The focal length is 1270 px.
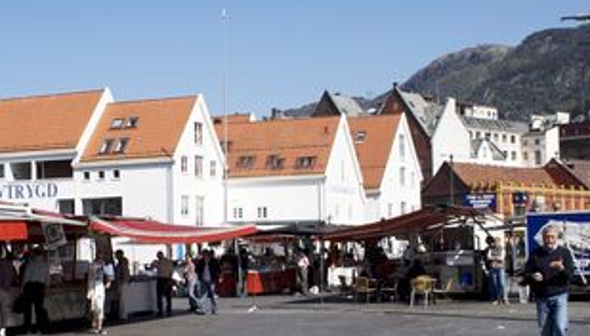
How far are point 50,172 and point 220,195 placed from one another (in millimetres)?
10380

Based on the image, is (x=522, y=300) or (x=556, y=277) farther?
(x=522, y=300)

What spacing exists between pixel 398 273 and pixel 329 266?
1308 cm

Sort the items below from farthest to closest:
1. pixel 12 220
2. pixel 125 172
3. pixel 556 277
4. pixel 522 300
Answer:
pixel 125 172, pixel 522 300, pixel 12 220, pixel 556 277

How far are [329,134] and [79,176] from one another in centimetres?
1607

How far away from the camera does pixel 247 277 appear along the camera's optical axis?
44.9m

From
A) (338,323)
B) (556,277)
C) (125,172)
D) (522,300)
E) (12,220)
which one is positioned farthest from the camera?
(125,172)

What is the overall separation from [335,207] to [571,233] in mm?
46187

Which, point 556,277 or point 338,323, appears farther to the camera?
point 338,323

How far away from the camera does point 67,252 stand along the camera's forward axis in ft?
104

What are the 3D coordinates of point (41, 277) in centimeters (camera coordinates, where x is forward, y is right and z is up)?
(2607, -528, -229)

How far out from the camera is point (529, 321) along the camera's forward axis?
26.4m

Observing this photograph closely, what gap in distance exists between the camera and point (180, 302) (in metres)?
40.8

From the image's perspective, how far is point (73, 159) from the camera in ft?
242

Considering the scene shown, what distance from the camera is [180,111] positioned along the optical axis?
240ft

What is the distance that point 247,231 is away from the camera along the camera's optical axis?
33.9 metres

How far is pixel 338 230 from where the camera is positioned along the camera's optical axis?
41158mm

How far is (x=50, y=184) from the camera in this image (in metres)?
73.4

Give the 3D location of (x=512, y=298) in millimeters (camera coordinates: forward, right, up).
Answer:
(36026, 6026, -3635)

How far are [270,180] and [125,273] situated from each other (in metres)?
48.6

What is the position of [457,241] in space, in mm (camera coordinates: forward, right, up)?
(42339, 5305, -2412)

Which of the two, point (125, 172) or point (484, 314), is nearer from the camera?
point (484, 314)

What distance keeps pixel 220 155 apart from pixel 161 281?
4534 centimetres
